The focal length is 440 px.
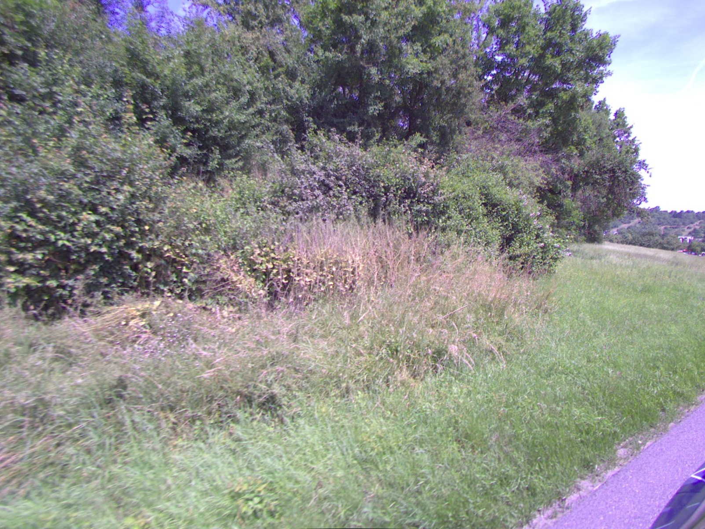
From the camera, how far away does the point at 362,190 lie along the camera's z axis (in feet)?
27.2

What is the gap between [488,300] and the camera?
726 centimetres

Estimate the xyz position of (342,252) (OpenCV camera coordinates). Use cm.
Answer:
(-16, -18, 689)

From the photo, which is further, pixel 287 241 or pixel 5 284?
pixel 287 241

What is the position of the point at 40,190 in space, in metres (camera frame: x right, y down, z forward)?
(-3.26, -0.74, 4.57)

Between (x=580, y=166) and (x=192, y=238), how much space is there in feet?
91.9

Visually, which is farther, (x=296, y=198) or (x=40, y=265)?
(x=296, y=198)

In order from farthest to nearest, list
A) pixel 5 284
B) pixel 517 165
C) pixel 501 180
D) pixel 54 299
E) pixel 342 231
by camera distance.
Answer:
pixel 517 165, pixel 501 180, pixel 342 231, pixel 54 299, pixel 5 284

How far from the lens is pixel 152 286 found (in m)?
5.81

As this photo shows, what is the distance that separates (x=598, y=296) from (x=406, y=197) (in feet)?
21.7

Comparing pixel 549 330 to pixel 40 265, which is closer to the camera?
pixel 40 265

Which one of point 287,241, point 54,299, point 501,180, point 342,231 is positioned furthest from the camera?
point 501,180

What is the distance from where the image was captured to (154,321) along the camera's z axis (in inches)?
187

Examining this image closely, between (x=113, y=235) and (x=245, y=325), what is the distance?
2.07 meters

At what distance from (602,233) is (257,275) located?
6781 centimetres

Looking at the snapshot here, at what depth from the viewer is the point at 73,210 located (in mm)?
4960

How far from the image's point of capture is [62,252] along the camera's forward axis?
16.5 feet

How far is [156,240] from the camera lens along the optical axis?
566 centimetres

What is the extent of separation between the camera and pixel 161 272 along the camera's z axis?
5755 mm

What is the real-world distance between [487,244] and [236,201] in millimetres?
6024

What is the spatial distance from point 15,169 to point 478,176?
31.3ft

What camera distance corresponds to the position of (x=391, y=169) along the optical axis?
8576 mm

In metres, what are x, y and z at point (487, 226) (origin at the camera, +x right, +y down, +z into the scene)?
(3.26, -0.89, 10.52)
